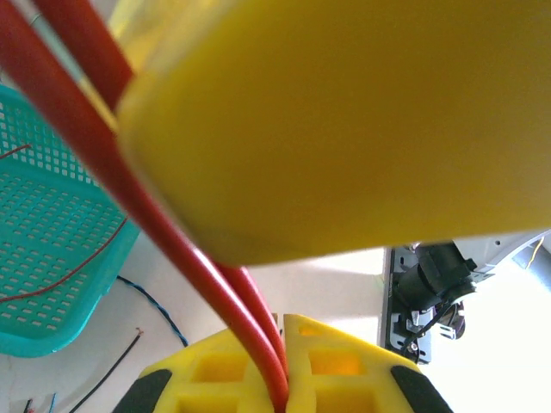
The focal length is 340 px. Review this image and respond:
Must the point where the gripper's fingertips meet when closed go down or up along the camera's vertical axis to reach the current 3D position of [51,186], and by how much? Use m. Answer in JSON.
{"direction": "up", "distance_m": 0.061}

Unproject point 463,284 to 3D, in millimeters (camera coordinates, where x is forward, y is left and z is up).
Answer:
(435, -243, -101)

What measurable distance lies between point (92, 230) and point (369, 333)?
40.1cm

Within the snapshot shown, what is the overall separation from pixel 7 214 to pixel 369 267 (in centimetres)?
51.0

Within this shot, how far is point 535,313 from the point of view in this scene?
0.61 meters

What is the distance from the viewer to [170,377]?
6.2 cm

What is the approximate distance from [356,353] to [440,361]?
1.681ft

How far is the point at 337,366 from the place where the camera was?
0.07 metres

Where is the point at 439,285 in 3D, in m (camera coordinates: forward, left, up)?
(0.445, -0.216, -0.105)

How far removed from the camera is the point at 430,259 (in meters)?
0.46

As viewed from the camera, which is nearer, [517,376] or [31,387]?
[31,387]

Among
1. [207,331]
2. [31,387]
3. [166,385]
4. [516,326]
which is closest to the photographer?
[166,385]

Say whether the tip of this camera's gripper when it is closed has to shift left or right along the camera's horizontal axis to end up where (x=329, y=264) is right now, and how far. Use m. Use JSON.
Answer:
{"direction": "right", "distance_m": 0.081}

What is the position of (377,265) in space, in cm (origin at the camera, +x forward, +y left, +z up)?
(56.0, -16.8, -9.8)

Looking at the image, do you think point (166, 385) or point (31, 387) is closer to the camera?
point (166, 385)

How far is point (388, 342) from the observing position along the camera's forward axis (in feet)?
1.53

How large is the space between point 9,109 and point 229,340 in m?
0.47

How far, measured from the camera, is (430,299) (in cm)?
47.6

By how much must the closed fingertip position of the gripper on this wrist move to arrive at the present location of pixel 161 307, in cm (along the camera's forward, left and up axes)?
(31.1, 13.9, -8.7)

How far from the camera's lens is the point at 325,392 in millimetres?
59

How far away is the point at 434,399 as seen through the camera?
55 mm

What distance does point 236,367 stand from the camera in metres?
0.07

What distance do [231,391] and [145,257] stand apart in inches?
16.24

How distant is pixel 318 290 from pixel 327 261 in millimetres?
54

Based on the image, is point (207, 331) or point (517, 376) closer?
point (207, 331)

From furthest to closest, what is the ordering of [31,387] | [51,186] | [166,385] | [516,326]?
1. [516,326]
2. [51,186]
3. [31,387]
4. [166,385]

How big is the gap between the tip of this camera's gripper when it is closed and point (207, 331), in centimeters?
34.6
